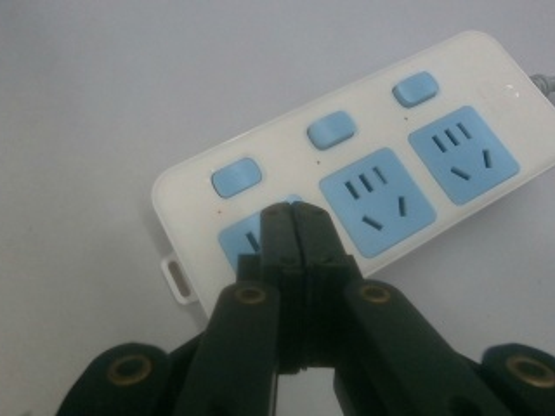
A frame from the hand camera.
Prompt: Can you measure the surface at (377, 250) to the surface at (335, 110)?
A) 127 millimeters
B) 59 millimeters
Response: B

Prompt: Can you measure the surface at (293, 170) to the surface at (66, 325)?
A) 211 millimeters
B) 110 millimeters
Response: B

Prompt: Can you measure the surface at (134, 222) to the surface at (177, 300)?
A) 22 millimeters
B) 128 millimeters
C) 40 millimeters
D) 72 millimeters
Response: C

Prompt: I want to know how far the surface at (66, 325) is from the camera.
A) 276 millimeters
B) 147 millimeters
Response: B

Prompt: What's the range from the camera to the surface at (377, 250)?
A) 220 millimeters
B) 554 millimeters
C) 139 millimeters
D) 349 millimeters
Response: C

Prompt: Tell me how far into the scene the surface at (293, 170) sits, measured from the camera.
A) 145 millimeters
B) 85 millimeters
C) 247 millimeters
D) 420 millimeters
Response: A

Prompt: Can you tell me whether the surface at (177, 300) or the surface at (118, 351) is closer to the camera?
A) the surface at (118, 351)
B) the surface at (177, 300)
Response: A

